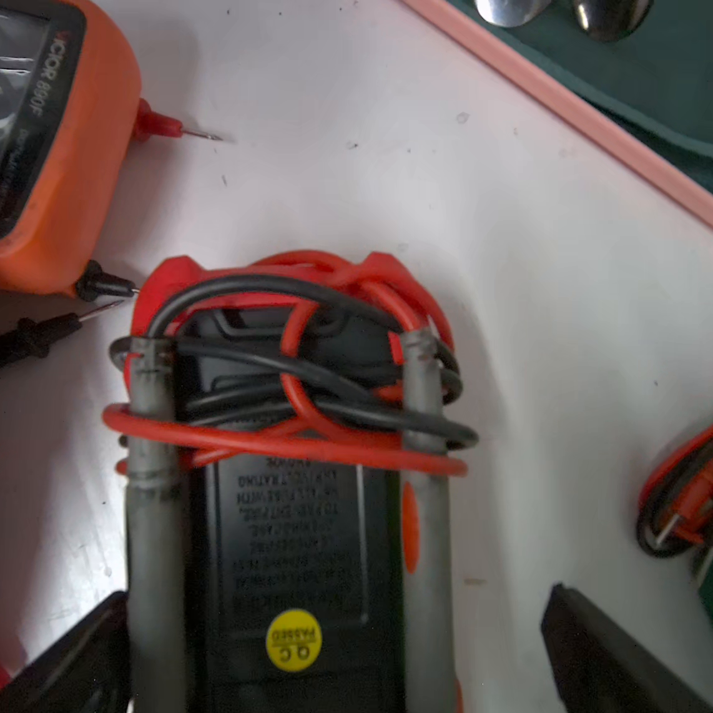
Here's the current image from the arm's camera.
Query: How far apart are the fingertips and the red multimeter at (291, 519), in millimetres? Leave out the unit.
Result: 23
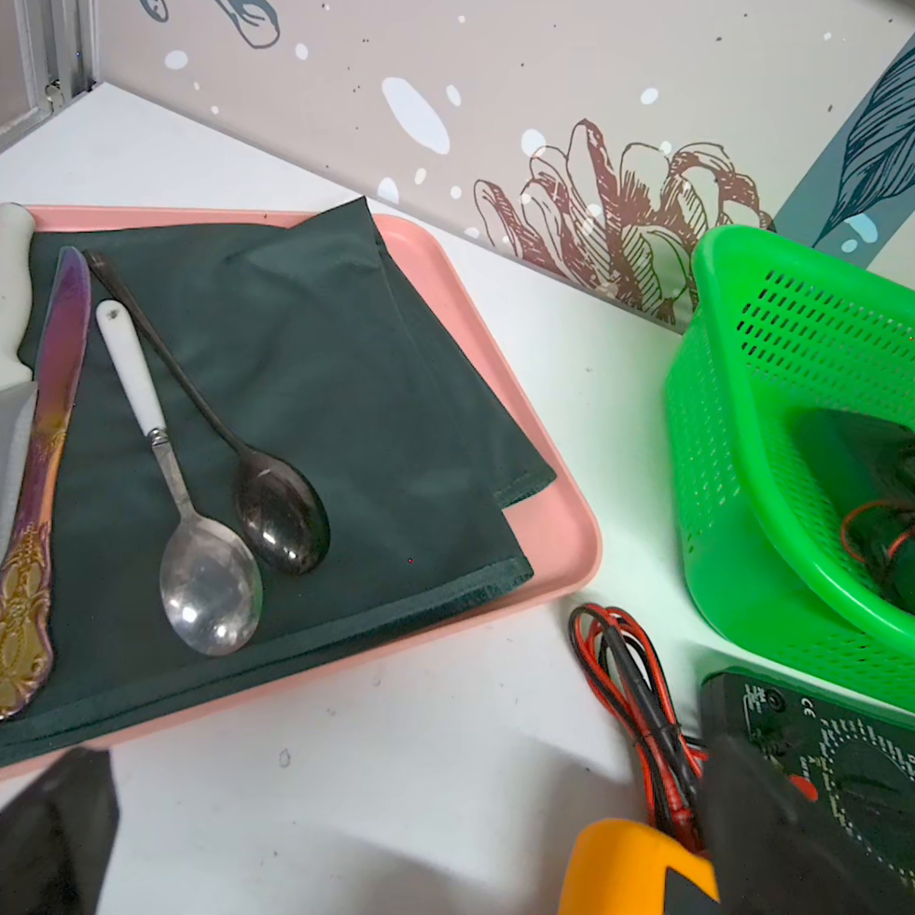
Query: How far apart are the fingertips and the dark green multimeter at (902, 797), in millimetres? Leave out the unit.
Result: 285
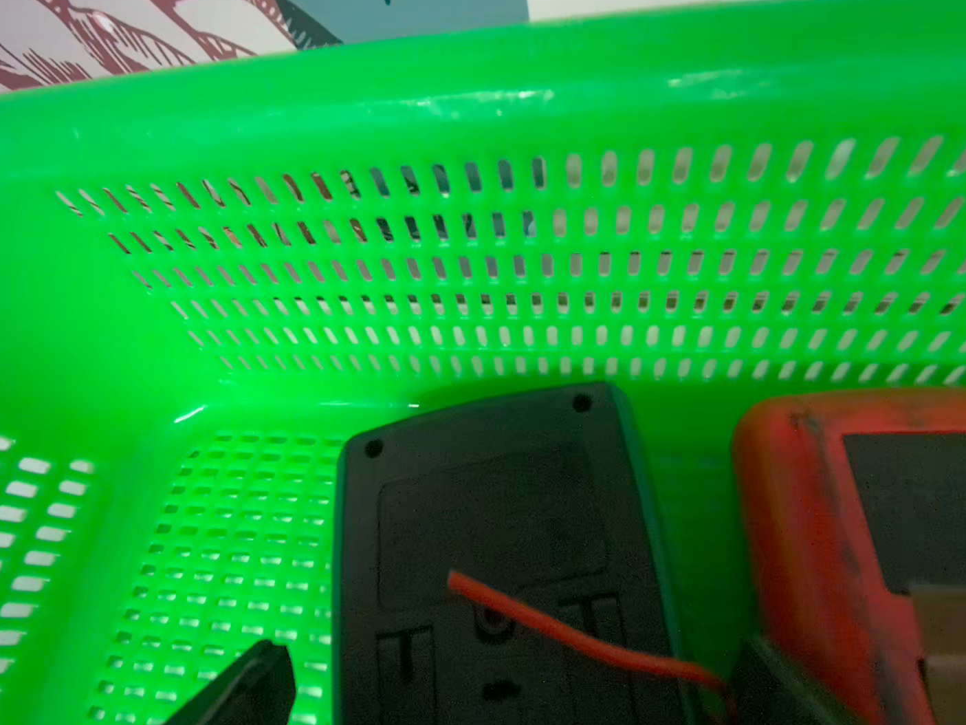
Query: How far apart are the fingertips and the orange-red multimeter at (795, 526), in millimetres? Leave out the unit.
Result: 68
